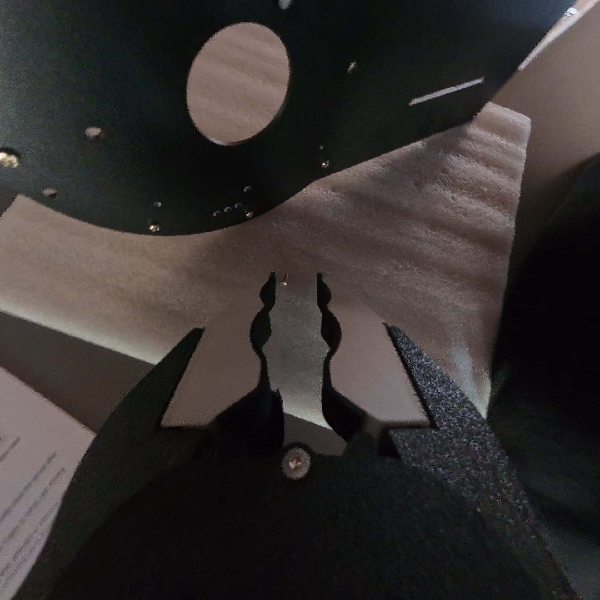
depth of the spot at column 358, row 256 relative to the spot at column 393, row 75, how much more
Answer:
0.049 m
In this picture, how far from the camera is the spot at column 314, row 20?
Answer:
0.080 m
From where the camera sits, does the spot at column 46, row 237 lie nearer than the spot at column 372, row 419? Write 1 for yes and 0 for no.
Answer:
0
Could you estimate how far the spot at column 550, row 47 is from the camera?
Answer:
0.238 m
